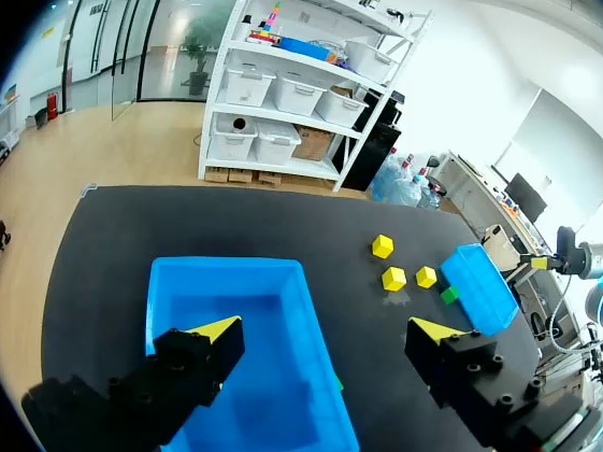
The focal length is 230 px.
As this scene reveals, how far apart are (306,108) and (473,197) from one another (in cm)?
282.2

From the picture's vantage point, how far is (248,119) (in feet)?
4.469

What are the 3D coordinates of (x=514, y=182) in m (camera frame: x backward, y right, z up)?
(-1.911, 2.706, 0.626)

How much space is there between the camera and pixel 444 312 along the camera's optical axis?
1.217 ft

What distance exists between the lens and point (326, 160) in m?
1.932

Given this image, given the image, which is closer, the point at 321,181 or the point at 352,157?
the point at 352,157

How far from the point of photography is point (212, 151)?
1457mm

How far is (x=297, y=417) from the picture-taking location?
0.190 meters

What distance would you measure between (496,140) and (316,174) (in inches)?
120.61

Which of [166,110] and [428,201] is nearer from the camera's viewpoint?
[428,201]

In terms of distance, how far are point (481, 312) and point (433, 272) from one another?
156 millimetres

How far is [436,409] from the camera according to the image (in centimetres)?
21.7

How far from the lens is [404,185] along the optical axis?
1.716 m

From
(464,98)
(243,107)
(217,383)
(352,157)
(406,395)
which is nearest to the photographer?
(217,383)

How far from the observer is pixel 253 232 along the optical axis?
0.365 m

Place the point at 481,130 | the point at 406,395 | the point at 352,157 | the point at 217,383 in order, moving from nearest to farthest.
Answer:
the point at 217,383 → the point at 406,395 → the point at 352,157 → the point at 481,130

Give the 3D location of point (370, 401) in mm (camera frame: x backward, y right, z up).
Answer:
(-219, 84, -229)

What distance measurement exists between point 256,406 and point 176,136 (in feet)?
7.217

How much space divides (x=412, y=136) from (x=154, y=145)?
261.0 cm

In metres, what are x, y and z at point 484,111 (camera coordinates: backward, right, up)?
(-1.987, 2.360, 1.597)

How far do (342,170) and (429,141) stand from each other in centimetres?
140.9

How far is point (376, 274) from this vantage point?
0.388 meters

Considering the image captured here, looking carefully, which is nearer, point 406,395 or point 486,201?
point 406,395
